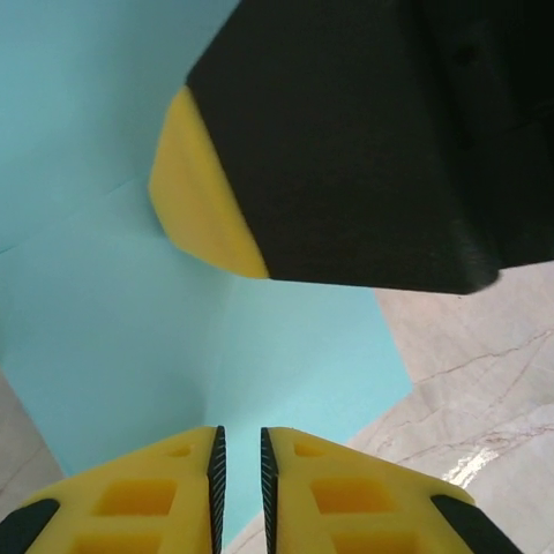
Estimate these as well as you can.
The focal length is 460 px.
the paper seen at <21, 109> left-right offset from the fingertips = Left by 4.9 centimetres.
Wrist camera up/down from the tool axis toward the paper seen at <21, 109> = Up.
